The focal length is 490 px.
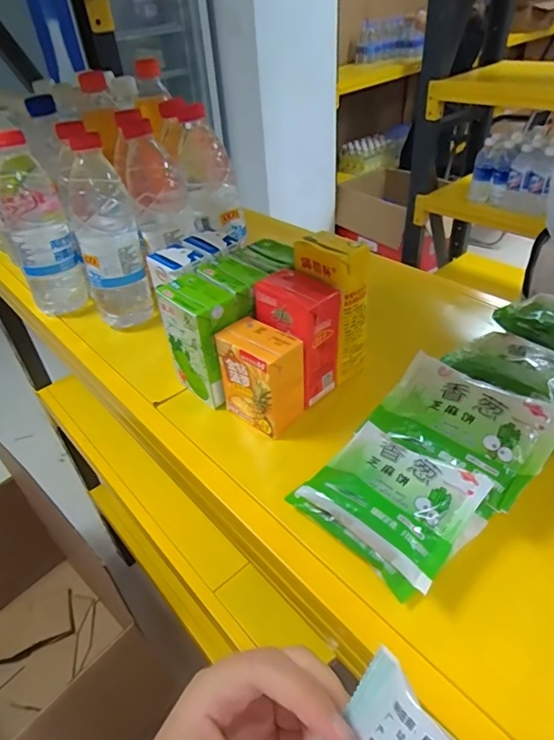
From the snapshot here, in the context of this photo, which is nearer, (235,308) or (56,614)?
(235,308)

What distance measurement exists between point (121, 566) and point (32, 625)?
0.290 m

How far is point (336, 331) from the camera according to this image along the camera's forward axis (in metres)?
0.427

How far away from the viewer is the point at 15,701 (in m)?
1.312

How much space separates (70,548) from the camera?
60.88 inches

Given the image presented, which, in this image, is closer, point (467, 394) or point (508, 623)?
point (508, 623)

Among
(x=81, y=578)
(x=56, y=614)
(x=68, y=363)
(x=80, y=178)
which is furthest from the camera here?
(x=81, y=578)

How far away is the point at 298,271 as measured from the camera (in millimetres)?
435

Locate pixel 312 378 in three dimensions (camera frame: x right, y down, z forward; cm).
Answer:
(3.2, 0.8, 43.2)

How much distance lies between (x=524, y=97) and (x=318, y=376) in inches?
74.73

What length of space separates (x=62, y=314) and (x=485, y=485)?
20.69 inches

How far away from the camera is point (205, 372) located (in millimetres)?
437

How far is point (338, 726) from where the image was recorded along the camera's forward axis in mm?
183

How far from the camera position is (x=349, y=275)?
406 mm

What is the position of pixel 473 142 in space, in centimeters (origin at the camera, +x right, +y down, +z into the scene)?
(82.2, -94.9, 207.2)

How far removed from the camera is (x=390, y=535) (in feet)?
0.985

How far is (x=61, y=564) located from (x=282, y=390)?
4.783 feet

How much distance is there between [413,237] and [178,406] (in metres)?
1.792

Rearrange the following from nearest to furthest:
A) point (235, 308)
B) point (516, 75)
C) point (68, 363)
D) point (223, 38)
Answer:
1. point (235, 308)
2. point (68, 363)
3. point (516, 75)
4. point (223, 38)

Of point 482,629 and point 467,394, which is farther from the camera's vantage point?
point 467,394

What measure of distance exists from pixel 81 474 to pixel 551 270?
1328 mm

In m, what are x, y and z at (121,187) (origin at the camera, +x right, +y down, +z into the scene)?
(-0.171, -0.199, 0.530)

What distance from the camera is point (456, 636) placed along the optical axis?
28.9 cm
